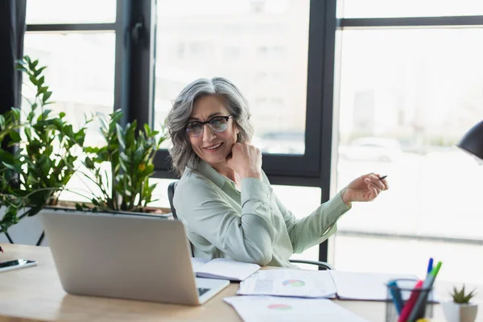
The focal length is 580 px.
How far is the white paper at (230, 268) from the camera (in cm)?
176.4
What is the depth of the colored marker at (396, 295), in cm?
109.4
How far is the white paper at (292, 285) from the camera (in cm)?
156.4
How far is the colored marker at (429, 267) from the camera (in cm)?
118.0
